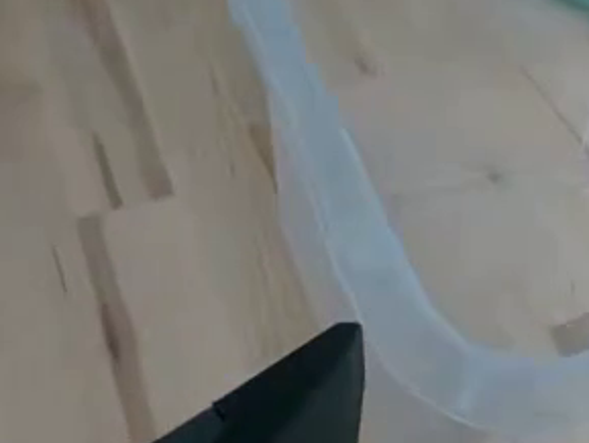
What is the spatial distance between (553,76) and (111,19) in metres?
0.26

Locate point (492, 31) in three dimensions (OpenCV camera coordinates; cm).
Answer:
(12.7, -12.3, 41.5)

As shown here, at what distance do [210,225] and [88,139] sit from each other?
0.08m

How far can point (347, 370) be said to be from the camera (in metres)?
0.09

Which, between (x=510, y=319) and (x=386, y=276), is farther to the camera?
(x=510, y=319)

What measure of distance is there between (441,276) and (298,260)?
0.212 feet

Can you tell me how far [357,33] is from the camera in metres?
0.40

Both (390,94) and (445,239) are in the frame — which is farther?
(390,94)

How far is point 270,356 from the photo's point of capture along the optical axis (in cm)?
27.2

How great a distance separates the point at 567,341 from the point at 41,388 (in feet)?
0.69

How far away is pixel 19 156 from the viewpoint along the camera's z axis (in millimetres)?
332

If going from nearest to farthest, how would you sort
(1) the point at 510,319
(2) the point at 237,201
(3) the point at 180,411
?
1. (3) the point at 180,411
2. (1) the point at 510,319
3. (2) the point at 237,201

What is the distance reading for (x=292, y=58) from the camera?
0.17m

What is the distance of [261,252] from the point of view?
0.30 metres

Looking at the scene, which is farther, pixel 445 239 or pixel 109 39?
pixel 109 39

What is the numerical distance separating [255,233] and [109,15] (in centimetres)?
16.9

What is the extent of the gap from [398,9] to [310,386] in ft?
1.24

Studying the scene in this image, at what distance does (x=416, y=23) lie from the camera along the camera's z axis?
413 mm

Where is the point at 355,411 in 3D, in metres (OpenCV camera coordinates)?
(0.009, 0.028, 0.099)

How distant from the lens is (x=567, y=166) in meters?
0.34

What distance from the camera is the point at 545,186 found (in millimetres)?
334

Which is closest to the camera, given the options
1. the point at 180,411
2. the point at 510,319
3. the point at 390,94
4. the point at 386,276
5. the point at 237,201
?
the point at 386,276

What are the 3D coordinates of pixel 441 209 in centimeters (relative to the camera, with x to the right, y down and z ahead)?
(7.3, -0.6, 32.1)
